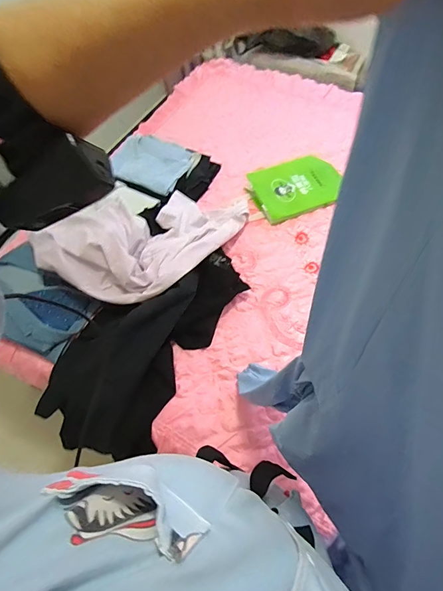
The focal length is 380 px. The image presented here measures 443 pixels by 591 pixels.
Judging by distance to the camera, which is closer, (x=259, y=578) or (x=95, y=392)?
(x=259, y=578)

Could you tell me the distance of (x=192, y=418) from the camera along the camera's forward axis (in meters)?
0.928

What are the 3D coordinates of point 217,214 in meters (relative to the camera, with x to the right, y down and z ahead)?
(-0.013, -0.261, 1.229)

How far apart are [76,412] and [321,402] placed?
70.7cm

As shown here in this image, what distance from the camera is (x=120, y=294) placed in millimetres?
1015

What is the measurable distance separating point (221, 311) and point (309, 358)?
0.623m

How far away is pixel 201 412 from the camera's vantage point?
0.935 metres

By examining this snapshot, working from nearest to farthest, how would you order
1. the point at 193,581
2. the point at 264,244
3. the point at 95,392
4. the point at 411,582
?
1. the point at 193,581
2. the point at 411,582
3. the point at 95,392
4. the point at 264,244

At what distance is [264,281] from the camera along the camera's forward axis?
1148mm

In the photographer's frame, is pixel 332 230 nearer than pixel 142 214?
Yes

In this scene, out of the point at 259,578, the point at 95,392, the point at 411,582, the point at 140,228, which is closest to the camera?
the point at 259,578

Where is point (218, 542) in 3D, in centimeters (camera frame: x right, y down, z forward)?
(-0.2, 13.8, 21.0)

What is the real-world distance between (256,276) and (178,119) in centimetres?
89.5

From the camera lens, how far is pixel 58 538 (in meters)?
0.178

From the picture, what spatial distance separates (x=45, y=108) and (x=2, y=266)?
1046 mm

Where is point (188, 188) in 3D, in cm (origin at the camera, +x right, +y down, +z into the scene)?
(-11.3, -37.1, 133.7)

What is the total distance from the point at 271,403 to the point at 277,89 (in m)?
1.503

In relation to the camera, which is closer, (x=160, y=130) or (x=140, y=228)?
(x=140, y=228)

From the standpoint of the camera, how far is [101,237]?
102.6 cm

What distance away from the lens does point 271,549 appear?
232 mm

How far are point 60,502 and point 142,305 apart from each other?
0.784 m

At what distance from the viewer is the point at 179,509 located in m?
0.214

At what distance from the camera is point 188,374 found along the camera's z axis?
99.7 centimetres
